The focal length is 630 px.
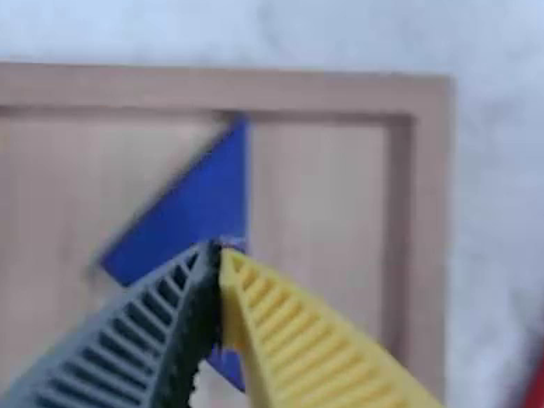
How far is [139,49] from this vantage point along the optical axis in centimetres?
15.4

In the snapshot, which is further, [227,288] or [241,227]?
[241,227]

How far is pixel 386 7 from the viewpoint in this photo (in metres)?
0.16

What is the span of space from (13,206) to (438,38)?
11.4 cm

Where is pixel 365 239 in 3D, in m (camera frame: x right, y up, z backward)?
(0.023, -0.009, -0.159)

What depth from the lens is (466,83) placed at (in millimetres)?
162

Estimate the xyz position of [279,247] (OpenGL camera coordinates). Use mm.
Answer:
(2, -11, -157)

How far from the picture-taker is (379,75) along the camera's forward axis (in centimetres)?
15.8

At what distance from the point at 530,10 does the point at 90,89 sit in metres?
0.11

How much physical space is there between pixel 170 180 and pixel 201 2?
45 mm

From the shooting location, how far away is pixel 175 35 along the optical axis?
15.4cm

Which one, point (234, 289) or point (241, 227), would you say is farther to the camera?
point (241, 227)

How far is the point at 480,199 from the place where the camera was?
0.16 metres

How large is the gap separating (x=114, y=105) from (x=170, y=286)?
5.8 centimetres

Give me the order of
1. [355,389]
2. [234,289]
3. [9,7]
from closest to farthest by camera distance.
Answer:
[355,389] → [234,289] → [9,7]

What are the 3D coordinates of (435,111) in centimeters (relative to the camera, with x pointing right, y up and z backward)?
(4.1, 2.3, -15.9)

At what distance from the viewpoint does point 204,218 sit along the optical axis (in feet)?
0.50

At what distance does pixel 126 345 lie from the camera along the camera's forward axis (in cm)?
9.7

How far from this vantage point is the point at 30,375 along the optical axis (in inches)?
3.60

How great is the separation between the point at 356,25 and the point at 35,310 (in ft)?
0.35

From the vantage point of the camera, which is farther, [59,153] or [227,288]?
[59,153]

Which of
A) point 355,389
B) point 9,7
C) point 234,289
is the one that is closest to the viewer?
point 355,389

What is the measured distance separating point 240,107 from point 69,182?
0.04m
